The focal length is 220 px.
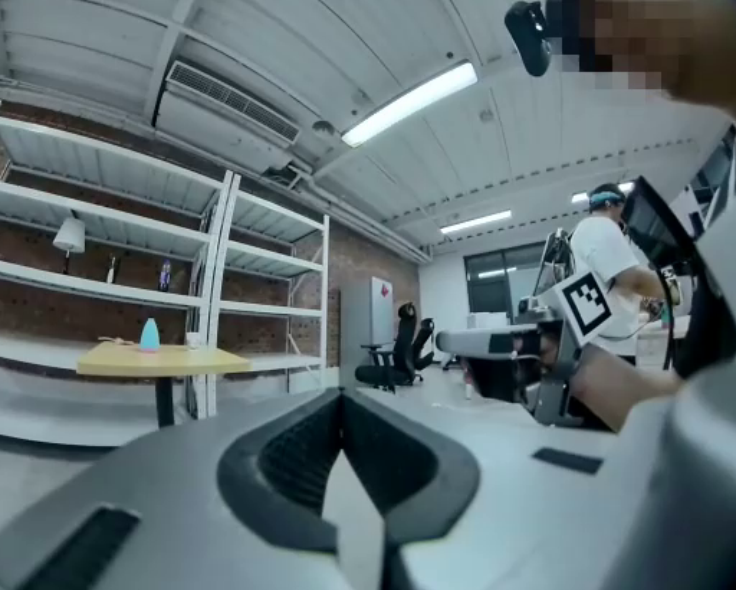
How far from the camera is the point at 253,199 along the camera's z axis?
1439 millimetres

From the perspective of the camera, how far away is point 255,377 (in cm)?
189.7

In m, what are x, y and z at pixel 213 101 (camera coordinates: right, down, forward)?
(-1.239, -1.599, 1.129)

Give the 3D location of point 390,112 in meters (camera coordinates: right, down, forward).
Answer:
(0.209, -1.431, 1.401)

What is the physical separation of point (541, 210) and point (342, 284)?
4.005m

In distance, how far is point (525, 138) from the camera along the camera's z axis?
1.928m

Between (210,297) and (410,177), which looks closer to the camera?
(210,297)

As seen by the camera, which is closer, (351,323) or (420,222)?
(351,323)

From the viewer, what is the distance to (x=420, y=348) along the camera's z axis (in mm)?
3194

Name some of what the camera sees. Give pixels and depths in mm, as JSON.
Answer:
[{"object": "table", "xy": [160, 361], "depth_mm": 530}]

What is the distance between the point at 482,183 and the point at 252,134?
307.1 cm

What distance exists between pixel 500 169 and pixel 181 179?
11.682 ft

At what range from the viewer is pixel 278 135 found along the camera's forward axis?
62.51 inches

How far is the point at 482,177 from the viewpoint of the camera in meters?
2.709

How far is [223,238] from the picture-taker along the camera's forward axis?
124.3 cm

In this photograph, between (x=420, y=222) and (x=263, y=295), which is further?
(x=420, y=222)

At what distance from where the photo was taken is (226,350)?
1740 millimetres

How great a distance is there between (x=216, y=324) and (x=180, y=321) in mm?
658
